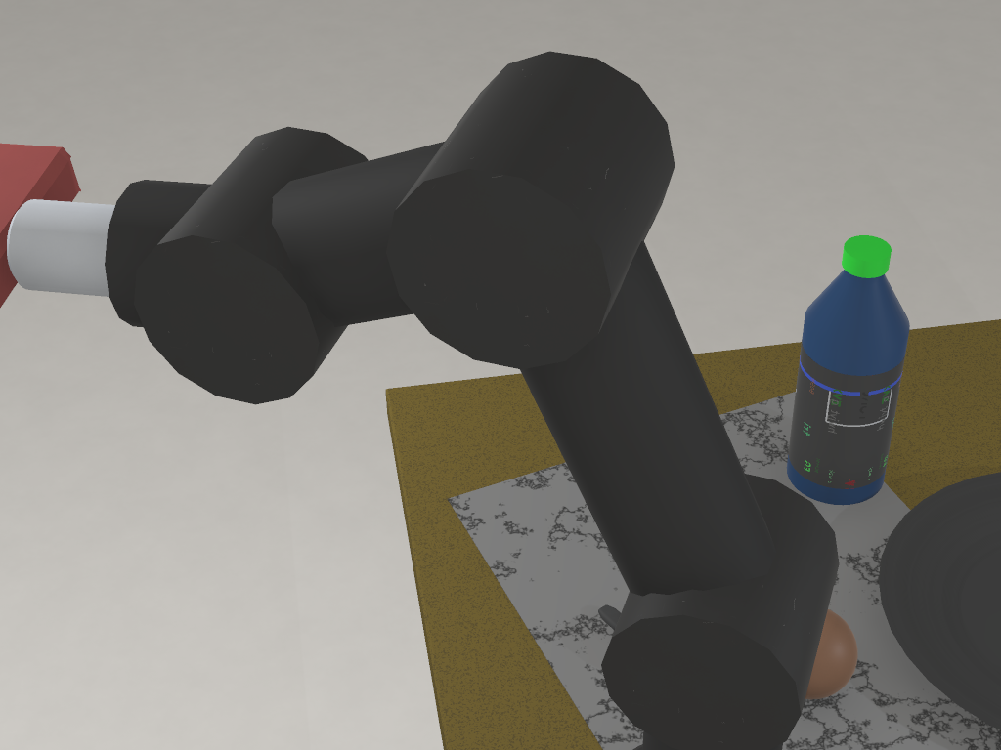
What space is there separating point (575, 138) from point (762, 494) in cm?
23.0

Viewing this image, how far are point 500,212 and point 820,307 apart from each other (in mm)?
489

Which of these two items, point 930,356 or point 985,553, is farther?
point 930,356

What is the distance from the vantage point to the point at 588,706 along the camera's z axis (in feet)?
3.287

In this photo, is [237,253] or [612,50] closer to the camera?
[237,253]

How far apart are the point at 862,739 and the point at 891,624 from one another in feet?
0.268

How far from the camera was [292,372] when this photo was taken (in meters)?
0.761

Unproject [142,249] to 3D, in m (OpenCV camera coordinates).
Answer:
(-0.168, -0.059, 0.770)

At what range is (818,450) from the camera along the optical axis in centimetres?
111.8

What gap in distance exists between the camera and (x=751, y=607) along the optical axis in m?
0.739

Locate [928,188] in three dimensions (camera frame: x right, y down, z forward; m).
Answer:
(0.837, -0.364, 3.207)

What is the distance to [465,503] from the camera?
1148 mm

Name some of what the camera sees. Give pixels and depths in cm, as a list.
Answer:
- bottle (848, 380): 107.3 cm

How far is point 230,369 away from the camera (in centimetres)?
77.3

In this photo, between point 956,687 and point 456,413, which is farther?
point 456,413

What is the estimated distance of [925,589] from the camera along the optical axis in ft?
3.475

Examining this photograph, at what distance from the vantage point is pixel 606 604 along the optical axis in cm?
107.0

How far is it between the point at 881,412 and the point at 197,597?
1478 mm
